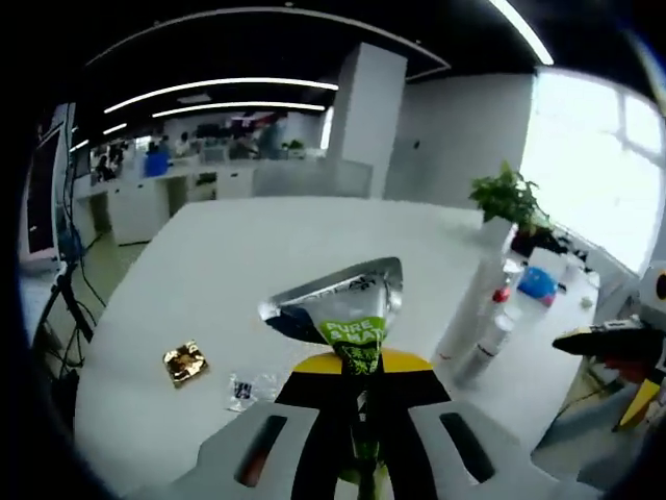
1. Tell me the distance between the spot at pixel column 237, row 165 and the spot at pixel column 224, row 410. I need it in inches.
The distance is about 100.6 inches.
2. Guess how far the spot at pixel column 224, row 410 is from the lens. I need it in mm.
174 millimeters or so.
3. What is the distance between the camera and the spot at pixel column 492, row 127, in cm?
That's 180.4 centimeters.
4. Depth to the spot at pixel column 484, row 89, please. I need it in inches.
I'd estimate 67.3 inches.
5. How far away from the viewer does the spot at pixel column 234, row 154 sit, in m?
Its depth is about 3.248 meters.
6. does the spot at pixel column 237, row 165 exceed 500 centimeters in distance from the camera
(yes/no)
no
